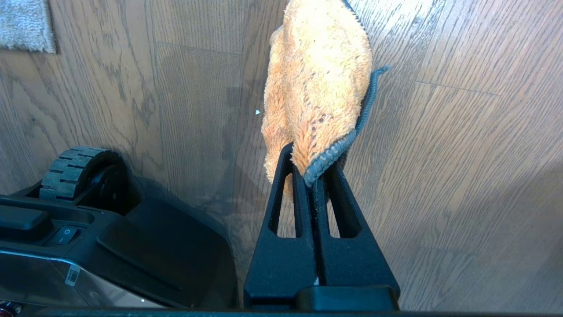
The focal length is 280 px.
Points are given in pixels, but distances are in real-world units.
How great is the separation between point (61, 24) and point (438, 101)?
22.20 inches

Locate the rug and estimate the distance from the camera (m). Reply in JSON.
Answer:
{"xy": [23, 23], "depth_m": 0.394}

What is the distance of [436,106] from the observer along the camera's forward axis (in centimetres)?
42.6

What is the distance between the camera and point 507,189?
19.00 inches

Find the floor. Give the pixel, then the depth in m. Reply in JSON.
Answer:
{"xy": [462, 153], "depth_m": 0.459}

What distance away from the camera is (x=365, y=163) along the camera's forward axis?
0.478 meters

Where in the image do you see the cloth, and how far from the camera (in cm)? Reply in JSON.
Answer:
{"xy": [317, 83], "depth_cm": 14.9}

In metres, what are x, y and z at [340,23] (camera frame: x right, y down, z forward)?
(0.035, -0.079, 0.171)

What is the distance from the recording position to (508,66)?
1.289 ft

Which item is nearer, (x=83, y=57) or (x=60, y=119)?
(x=83, y=57)

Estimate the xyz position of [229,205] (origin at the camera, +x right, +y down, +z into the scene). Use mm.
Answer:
(-99, 95, 540)

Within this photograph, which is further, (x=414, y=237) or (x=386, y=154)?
(x=414, y=237)

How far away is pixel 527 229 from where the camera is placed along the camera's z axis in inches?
20.40

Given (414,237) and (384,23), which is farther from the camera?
(414,237)

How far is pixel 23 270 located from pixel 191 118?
27.9cm

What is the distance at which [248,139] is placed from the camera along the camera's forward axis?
0.472 m

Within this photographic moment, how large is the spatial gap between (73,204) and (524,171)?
70.1 cm

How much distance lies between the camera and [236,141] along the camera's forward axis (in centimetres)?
47.6

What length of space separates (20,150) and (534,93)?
86.2 centimetres

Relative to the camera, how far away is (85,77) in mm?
443
